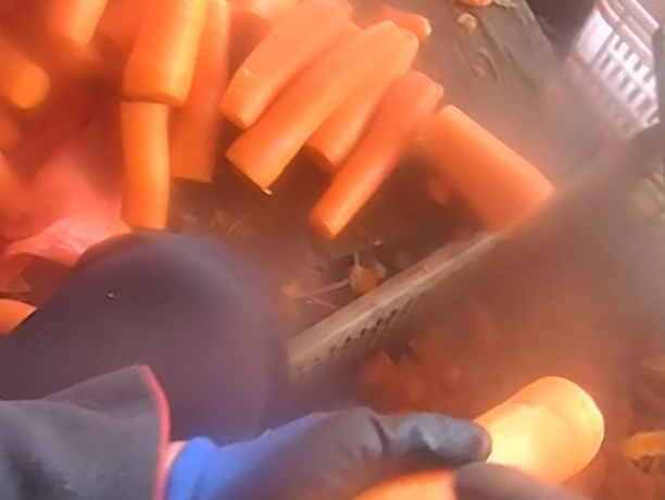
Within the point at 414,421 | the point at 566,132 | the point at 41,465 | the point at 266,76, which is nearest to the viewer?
the point at 41,465

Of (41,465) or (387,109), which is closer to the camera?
(41,465)

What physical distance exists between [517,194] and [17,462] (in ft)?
1.314

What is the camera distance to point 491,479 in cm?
26.0

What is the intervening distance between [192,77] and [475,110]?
0.252 meters

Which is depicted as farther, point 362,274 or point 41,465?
point 362,274

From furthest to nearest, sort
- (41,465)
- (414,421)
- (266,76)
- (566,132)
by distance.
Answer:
1. (566,132)
2. (266,76)
3. (414,421)
4. (41,465)

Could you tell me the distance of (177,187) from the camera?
51.9 centimetres

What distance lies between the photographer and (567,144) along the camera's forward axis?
574 millimetres

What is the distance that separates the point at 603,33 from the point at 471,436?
1.892ft

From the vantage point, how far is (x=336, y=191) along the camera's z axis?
0.516m

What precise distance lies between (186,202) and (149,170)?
42mm

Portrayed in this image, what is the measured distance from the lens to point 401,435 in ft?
0.934

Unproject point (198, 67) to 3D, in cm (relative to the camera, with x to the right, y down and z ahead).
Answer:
(-10.6, -14.4, 50.2)

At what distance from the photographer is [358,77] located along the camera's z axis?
51.2 centimetres

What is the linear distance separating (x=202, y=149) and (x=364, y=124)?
135mm

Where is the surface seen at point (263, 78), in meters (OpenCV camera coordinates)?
(-0.054, -0.134, 0.499)

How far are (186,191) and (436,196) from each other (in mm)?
209

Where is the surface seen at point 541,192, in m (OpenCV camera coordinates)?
(0.167, -0.046, 0.509)

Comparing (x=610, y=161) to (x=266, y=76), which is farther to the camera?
(x=610, y=161)

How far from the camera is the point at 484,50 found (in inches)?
23.34

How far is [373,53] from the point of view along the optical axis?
51.3 cm

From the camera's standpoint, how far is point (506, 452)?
0.309 meters
